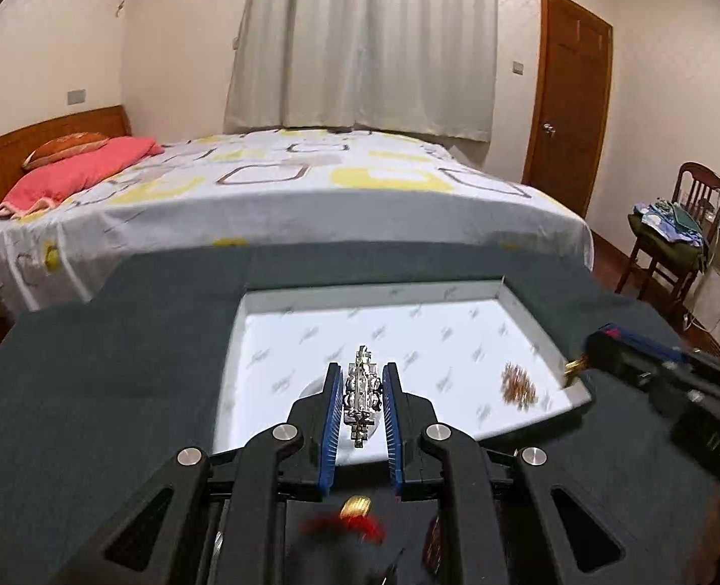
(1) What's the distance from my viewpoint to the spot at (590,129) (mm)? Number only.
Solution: 1764
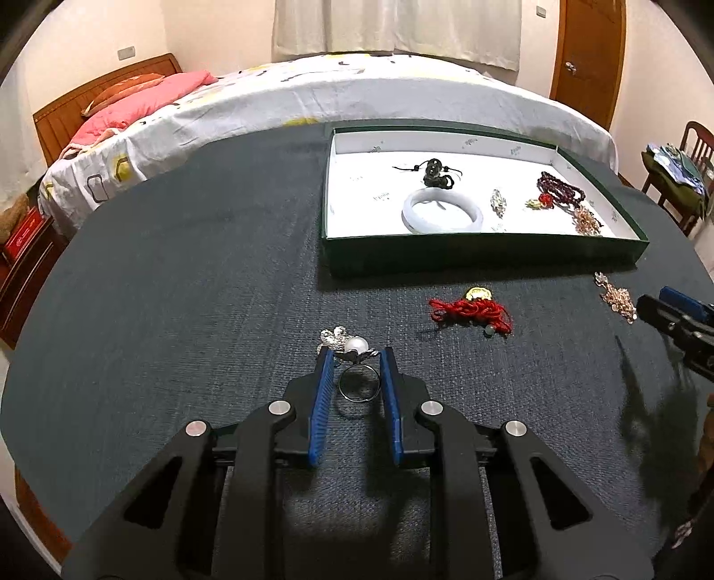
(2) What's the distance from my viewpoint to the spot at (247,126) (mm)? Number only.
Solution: 494
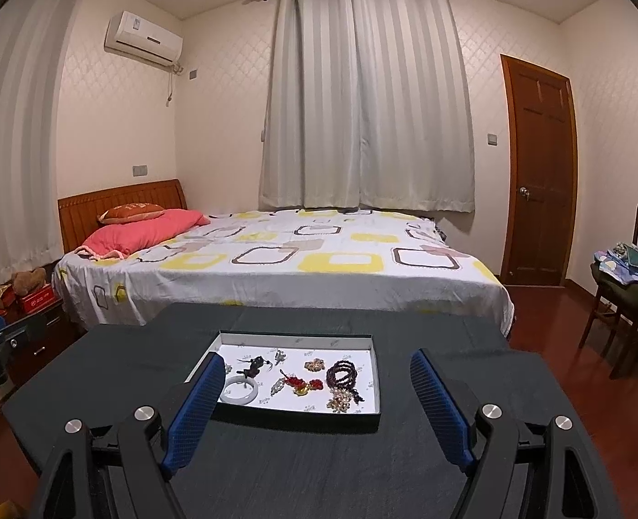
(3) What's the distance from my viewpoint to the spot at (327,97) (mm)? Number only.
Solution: 1880
